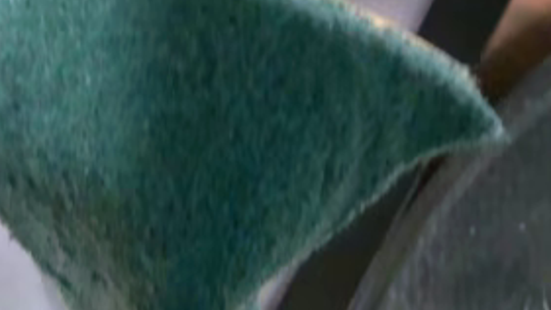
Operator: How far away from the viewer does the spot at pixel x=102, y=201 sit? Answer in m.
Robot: Approx. 0.084 m
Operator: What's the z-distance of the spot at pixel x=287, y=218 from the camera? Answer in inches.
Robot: Approx. 3.5 in
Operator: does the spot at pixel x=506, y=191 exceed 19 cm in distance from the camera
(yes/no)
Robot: Yes
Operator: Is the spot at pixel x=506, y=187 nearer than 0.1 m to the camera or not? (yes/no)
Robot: No
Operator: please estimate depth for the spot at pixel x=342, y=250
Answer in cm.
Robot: Approx. 21.9 cm
